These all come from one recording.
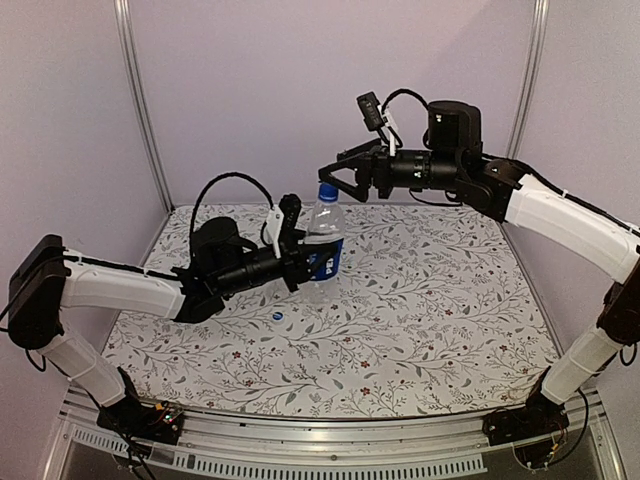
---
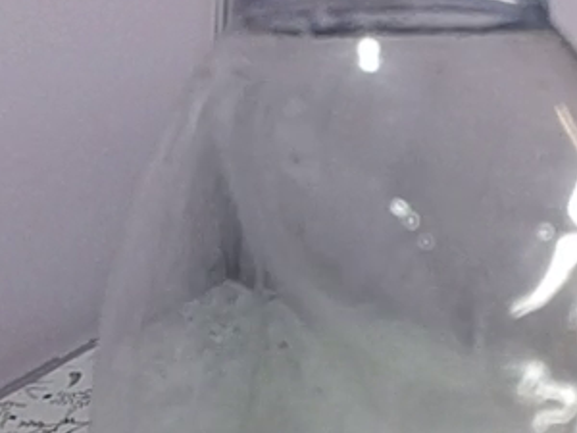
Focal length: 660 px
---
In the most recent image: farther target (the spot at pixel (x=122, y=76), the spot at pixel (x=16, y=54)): the spot at pixel (x=122, y=76)
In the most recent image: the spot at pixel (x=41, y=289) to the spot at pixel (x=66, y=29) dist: 262 mm
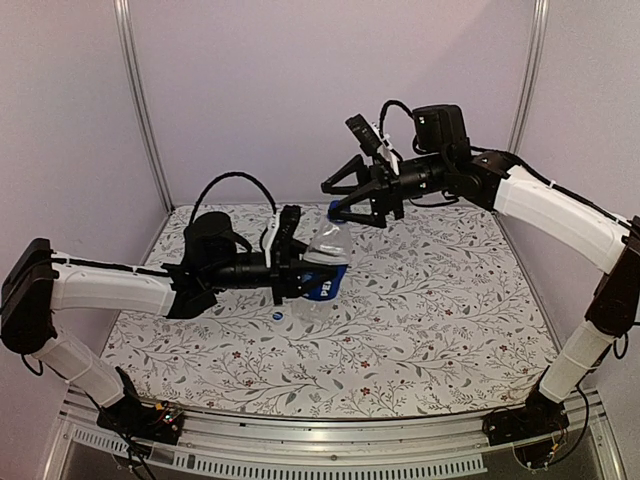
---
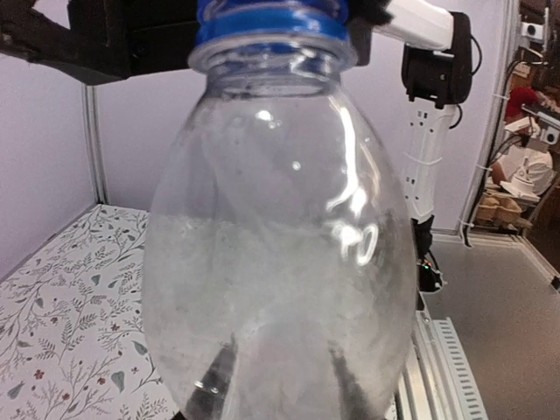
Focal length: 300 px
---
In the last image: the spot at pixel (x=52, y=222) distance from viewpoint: 590 mm
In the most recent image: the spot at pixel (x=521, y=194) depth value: 979 mm
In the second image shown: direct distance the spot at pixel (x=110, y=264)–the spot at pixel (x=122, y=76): 210 mm
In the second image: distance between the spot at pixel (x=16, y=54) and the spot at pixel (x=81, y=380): 316 mm
